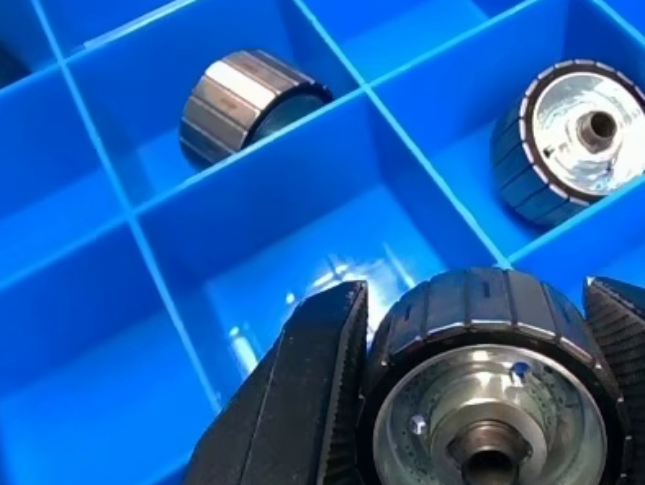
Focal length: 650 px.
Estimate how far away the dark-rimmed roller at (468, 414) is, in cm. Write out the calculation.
True span ≈ 3.2 cm
Edges: (360, 414), (624, 414)
Span in the image = 624 - 360 = 264 px
Depth = focal length × true span / span in the image = 650 × 3.2 / 264 = 7.9 cm
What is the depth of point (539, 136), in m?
0.146
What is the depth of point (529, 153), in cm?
14.5
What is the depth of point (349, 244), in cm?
16.0
